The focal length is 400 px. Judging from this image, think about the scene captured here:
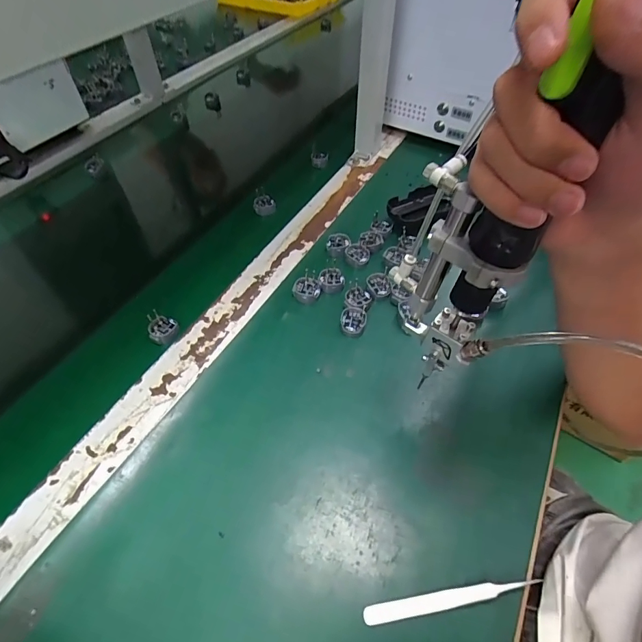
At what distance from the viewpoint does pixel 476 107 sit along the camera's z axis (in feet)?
1.798

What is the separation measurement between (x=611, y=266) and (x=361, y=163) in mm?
439

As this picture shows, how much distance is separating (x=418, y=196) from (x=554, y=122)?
0.370 metres

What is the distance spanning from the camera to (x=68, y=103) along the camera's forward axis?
641mm

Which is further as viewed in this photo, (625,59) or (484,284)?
(484,284)

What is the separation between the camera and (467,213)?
0.208 metres

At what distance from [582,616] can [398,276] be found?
35.6cm

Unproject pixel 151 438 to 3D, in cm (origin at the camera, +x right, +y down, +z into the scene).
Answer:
(-13.8, 9.5, 32.5)

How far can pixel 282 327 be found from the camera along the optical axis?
0.402 meters

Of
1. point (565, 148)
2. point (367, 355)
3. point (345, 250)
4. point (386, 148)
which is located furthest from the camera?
point (386, 148)

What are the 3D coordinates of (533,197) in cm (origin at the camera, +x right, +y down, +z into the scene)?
(8.9, -5.2, 16.7)

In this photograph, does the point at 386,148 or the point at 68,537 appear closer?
the point at 68,537

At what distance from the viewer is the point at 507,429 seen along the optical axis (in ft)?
1.117

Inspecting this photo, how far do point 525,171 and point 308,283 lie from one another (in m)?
0.284

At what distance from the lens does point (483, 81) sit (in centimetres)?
61.2

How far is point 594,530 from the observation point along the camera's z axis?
426mm

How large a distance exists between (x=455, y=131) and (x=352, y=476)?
0.516m

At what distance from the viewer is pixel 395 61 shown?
1.744 ft

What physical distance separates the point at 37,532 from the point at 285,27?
47.14 inches

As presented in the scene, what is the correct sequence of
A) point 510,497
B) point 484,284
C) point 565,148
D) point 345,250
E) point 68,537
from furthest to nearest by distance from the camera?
1. point 345,250
2. point 510,497
3. point 68,537
4. point 484,284
5. point 565,148

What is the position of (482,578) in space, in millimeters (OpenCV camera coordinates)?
(108, 172, 267)

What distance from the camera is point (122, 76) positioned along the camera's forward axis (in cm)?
81.1

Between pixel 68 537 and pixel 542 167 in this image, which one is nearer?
pixel 542 167
